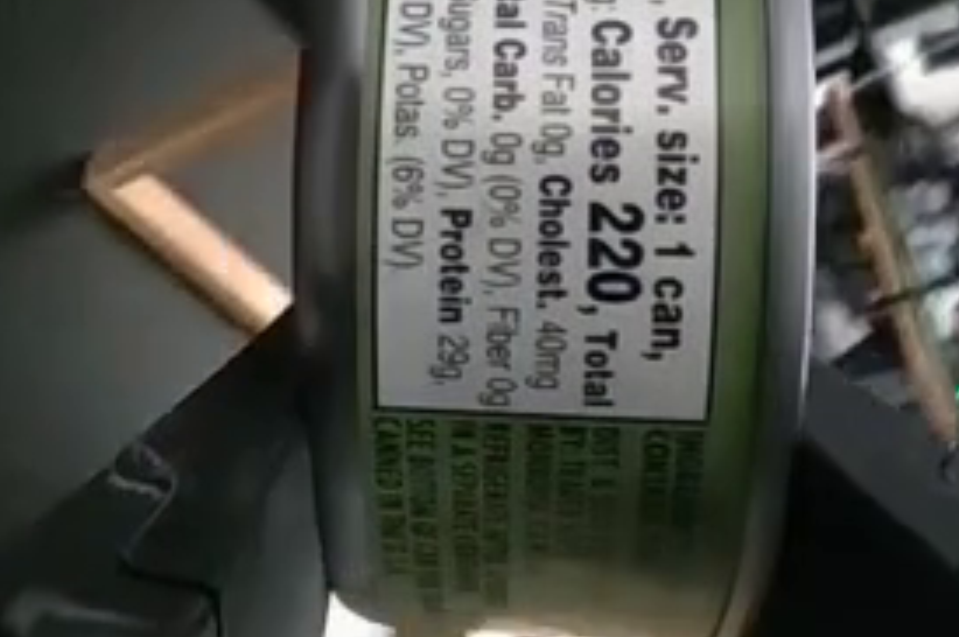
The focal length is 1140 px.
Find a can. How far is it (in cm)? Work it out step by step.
Location: (551, 257)
Endpoints: (300, 184), (810, 198)
Span in pixels = √((810 − 300)² + (198 − 184)²) = 510 px
Actual span ≈ 3.3 cm
Distance = focal length × actual span ÷ span in pixels = 1140 × 3.3 ÷ 510 = 7.4 cm
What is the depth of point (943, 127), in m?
4.155
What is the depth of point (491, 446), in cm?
7.6
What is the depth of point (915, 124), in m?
4.188
